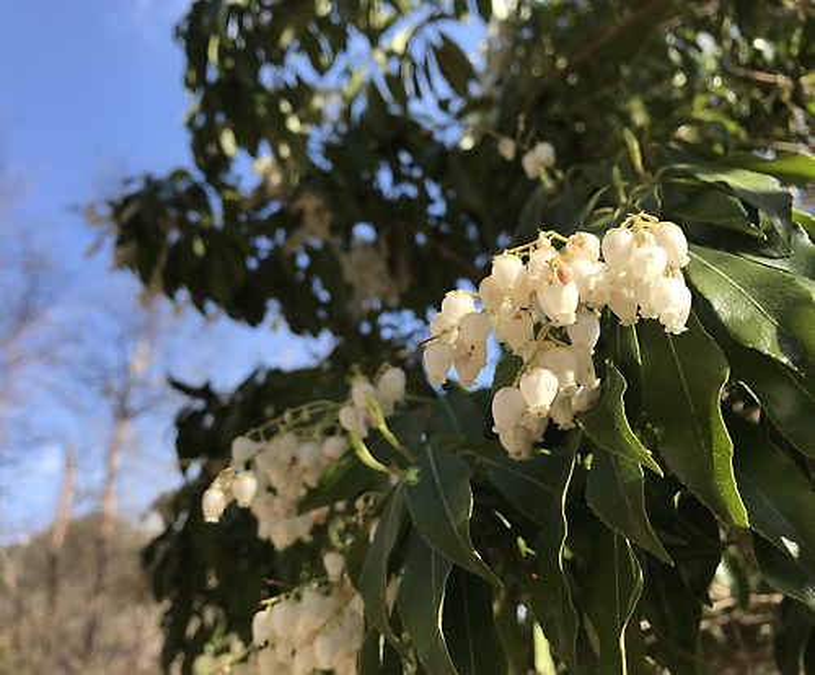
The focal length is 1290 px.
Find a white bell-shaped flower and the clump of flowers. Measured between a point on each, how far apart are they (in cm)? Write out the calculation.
White bell-shaped flower: at (672, 304), depth ≈ 20.3 cm
Clump of flowers: at (558, 318), depth ≈ 20.2 cm
Difference across the image ≈ 1.8 cm
Depth difference = 20.3 - 20.2 = 0.1 cm
Distance = √(difference across the image² + depth difference²) = √(1.8² + 0.1²) = 1.8 cm
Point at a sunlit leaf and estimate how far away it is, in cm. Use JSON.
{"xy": [691, 413], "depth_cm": 20.7}
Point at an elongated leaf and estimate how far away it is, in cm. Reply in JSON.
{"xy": [555, 579], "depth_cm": 21.3}
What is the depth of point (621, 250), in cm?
20.5
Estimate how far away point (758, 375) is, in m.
0.213
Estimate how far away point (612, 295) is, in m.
0.210
